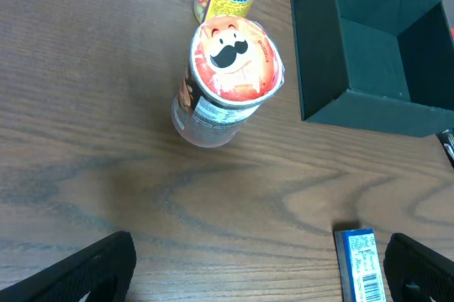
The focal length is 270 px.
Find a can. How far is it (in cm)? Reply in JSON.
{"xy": [234, 75], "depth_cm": 19.7}
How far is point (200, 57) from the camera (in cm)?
18.0
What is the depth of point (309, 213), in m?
0.292
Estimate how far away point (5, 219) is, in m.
0.194
